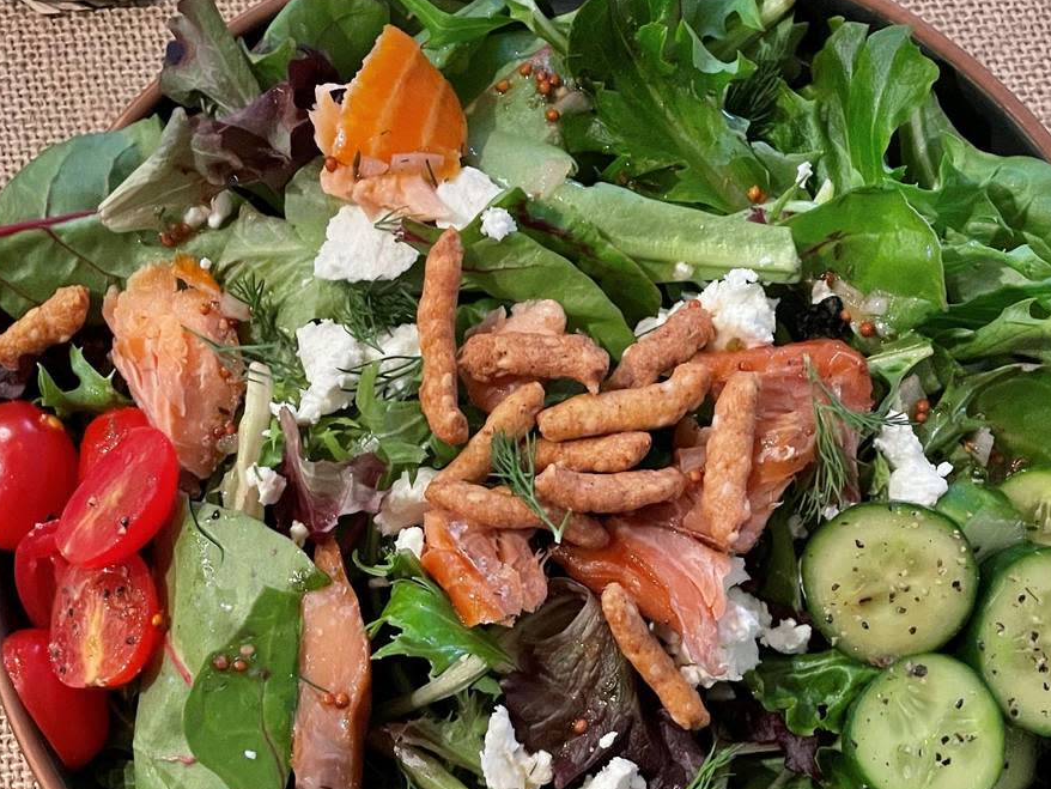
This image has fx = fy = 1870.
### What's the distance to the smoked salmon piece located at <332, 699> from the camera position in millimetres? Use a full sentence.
In camera coordinates, the smoked salmon piece located at <332, 699> has a depth of 372 millimeters.

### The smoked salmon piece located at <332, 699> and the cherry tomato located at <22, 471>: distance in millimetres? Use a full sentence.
A string stretched from the smoked salmon piece located at <332, 699> to the cherry tomato located at <22, 471> would measure 83 millimeters.

